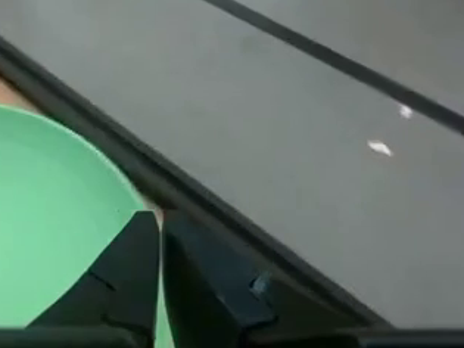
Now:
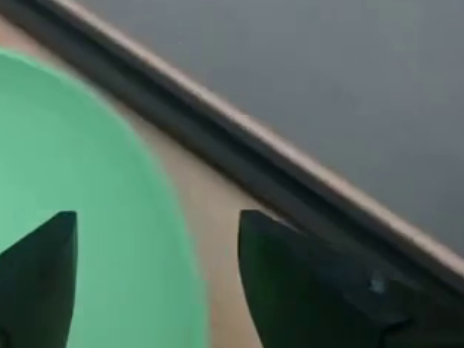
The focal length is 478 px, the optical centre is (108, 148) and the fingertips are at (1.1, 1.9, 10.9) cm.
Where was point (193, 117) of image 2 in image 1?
[159, 172]
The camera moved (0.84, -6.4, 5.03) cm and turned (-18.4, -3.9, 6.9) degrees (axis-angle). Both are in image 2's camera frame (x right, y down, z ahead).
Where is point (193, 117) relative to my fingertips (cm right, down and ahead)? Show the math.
Match in image 1: (159, 172)
Lens distortion: small
Without the rotation = (159, 172) rotated by (18.4, 3.9, -6.9) degrees = (188, 6)
Shift in y = 6 - 117 = -111 px
Pixels from centre = 6 - 148 = -142 px
Depth = (focal length · move down - pixels from centre · move ahead) / shift = (478 · (-6.4) - (-142) · 5.03) / (-111) = (-3059.2 - (-714.26)) / (-111) = -2344.94 / (-111) = 21.1 cm
Right of the camera = (x - centre x) · depth / focal length = (193 - 108) · 21.1 / 478 = 3.8 cm
Down from the camera = (y - centre y) · depth / focal length = (117 - 148) · 21.1 / 478 = -1.4 cm
Offset = (right, down, depth) - fingertips = (3.8, -1.4, 21.1) - (1.1, 1.9, 10.9) = (2.7, -3.3, 10.2) cm
Would the fingertips close on that exact spot? no
